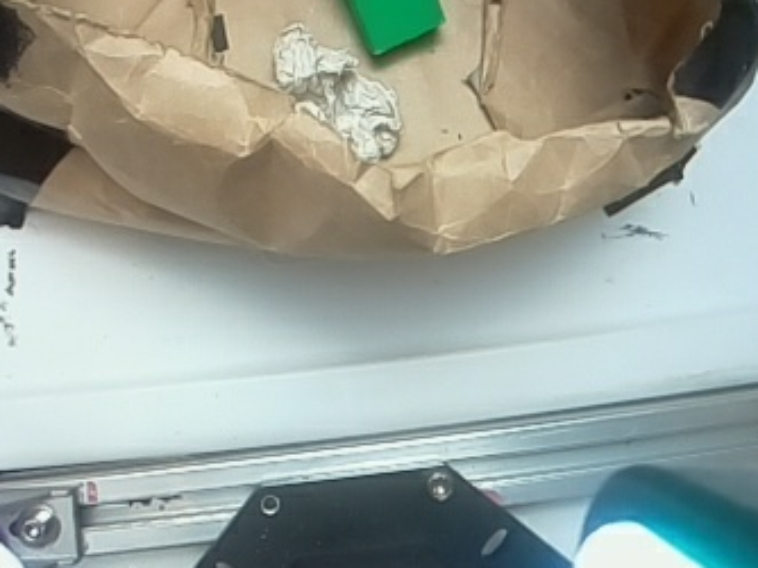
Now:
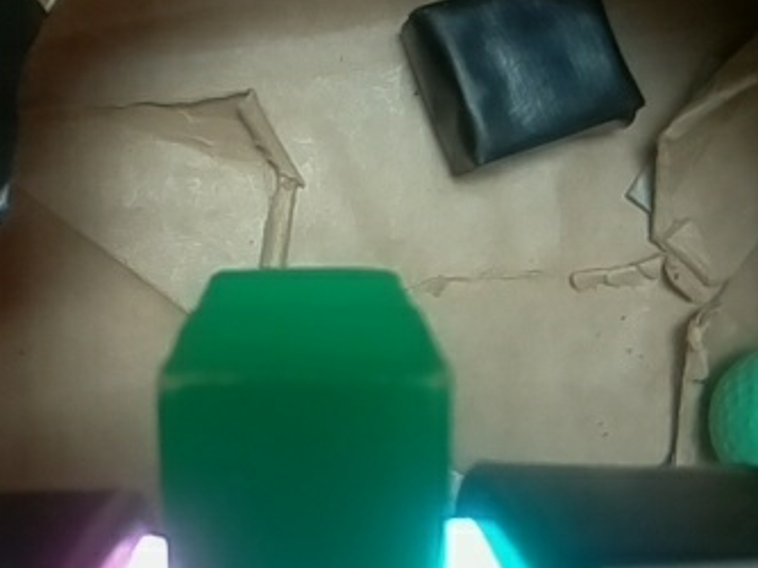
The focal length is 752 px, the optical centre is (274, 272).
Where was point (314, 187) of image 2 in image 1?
out of view
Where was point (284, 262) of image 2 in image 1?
out of view
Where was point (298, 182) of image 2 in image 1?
out of view
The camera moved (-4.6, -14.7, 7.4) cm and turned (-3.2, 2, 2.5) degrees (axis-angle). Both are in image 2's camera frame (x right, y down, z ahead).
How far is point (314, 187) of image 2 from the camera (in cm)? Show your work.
Match in image 1: out of view, so can't triangulate
Depth by eye ~ 20.1 cm
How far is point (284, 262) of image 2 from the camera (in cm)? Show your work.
Match in image 1: out of view, so can't triangulate
Depth by eye ~ 20.1 cm
